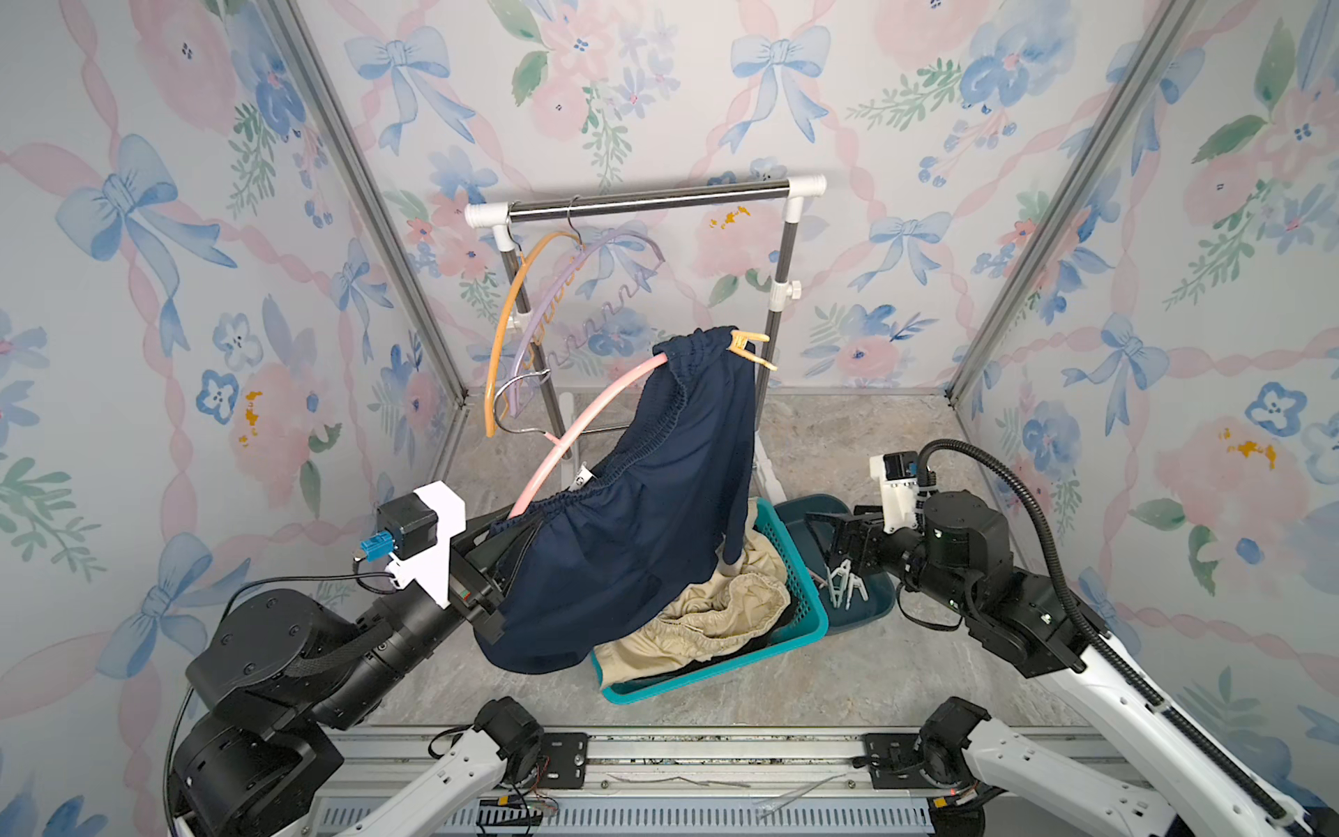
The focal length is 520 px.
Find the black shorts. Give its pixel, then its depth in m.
(788, 620), 0.815 m
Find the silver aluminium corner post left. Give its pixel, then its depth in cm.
(400, 257), 97.3 cm
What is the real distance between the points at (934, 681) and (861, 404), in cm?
61.3
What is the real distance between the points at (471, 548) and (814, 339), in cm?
94.6
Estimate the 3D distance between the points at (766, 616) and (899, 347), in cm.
71.6
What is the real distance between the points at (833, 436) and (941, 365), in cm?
33.3
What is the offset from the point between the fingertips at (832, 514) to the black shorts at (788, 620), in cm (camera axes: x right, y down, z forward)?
-3.4, 18.1, 11.7
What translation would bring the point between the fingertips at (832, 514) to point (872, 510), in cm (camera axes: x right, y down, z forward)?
5.3, -0.6, -0.2
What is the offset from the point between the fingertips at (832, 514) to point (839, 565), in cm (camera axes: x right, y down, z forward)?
-1.5, 5.0, -7.8
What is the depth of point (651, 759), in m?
0.774
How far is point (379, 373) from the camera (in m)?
0.963
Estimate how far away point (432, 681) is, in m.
0.826
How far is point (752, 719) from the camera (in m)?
0.799
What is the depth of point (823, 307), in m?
1.101
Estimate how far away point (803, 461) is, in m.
1.108
